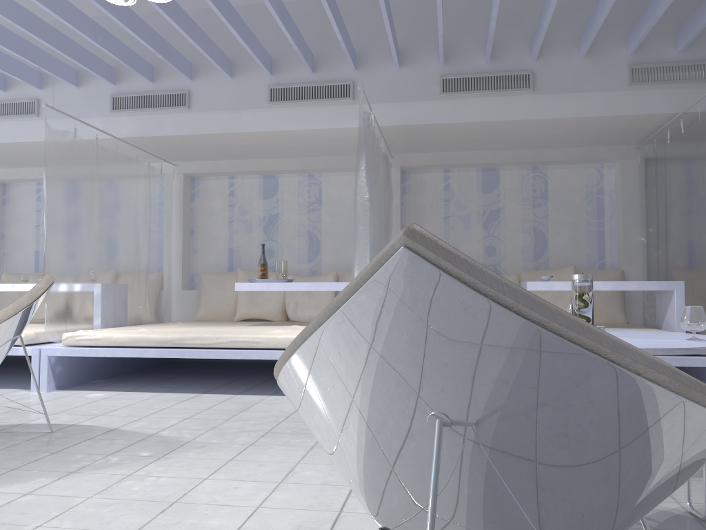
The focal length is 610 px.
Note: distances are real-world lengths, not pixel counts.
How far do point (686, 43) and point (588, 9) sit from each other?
2.46 ft

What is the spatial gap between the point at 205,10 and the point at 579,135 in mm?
3335

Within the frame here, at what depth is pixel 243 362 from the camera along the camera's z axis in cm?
591

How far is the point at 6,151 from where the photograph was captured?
5.74 m

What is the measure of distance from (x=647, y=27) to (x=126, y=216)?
4.28m

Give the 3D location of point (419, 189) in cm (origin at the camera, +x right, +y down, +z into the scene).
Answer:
(65, -74, 601)

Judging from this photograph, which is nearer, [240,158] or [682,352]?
[682,352]

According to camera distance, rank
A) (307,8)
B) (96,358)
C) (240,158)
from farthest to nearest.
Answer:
(240,158), (307,8), (96,358)

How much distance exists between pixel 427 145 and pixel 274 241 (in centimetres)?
183

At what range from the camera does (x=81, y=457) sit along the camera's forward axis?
247 cm

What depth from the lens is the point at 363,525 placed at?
1.75m

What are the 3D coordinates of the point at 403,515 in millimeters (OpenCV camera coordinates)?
(91, 448, 1096)

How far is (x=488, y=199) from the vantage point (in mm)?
5902

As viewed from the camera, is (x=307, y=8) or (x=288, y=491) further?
(x=307, y=8)

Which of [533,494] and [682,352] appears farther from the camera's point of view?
[682,352]

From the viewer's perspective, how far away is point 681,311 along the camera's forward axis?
4261mm

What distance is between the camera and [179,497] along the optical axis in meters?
1.99

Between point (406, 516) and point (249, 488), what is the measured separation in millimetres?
1121

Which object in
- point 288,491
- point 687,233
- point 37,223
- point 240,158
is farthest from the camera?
point 37,223

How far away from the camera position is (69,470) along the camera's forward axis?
2298mm

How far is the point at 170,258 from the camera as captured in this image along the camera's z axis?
608cm

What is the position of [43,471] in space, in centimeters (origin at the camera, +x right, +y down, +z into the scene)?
(-116, 77, 228)

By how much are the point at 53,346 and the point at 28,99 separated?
245cm
